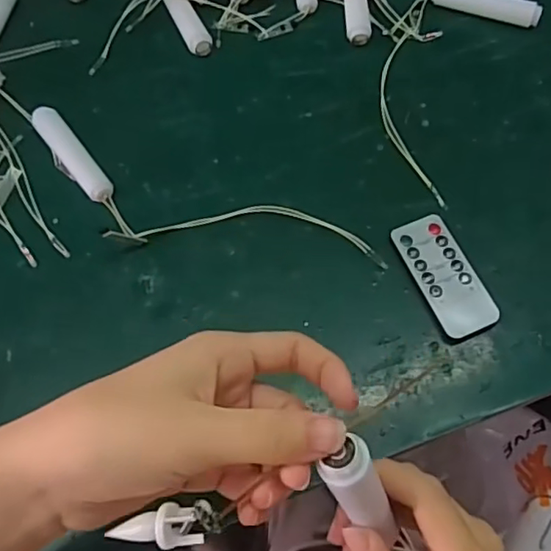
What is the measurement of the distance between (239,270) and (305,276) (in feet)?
0.147

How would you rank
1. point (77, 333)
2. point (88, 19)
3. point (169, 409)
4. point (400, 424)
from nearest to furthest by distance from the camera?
1. point (169, 409)
2. point (400, 424)
3. point (77, 333)
4. point (88, 19)

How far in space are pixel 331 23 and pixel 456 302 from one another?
262mm

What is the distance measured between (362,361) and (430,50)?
0.266m

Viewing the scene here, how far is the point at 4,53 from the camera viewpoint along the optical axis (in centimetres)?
46.9

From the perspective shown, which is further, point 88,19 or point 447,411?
point 88,19

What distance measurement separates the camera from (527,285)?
371 mm

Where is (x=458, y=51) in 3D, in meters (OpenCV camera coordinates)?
(0.150, -0.183, 0.450)

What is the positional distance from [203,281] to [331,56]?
0.711ft

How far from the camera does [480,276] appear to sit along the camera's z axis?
37.3 centimetres

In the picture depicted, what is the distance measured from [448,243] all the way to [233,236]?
0.146 metres

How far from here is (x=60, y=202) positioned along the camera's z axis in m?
0.410

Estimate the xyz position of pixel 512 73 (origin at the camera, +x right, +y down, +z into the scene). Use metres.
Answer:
(0.191, -0.163, 0.444)

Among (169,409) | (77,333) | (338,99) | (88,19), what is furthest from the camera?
(88,19)

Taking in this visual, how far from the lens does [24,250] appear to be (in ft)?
1.289

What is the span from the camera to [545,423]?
68.2 centimetres

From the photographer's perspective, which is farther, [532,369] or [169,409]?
[532,369]

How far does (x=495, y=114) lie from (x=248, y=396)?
1.019ft

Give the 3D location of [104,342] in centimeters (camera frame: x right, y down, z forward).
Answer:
(-10.7, 4.2, 37.0)

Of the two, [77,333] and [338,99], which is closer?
[77,333]

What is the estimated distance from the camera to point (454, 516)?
0.792 ft

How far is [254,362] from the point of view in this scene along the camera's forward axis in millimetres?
243

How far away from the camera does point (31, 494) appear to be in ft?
0.690
